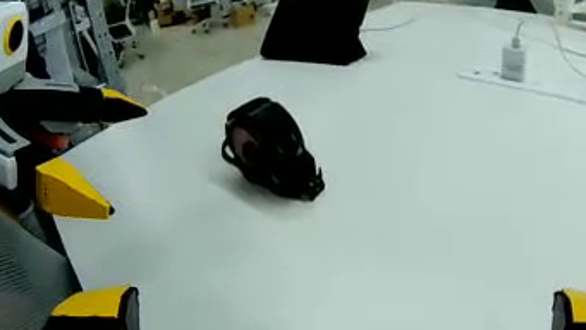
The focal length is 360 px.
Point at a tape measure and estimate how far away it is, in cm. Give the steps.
Position in the image: (270, 145)
Edge pixels: (232, 111), (317, 196)
Apparent size = sqrt((317 - 232)^2 + (196 - 111)^2) = 120 px
Physical size: about 11.5 cm
Distance = focal length * physical size / apparent size = 360 * 11.5 / 120 = 34.5 cm
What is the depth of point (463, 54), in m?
0.68
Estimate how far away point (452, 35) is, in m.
0.80
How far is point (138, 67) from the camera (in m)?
3.54
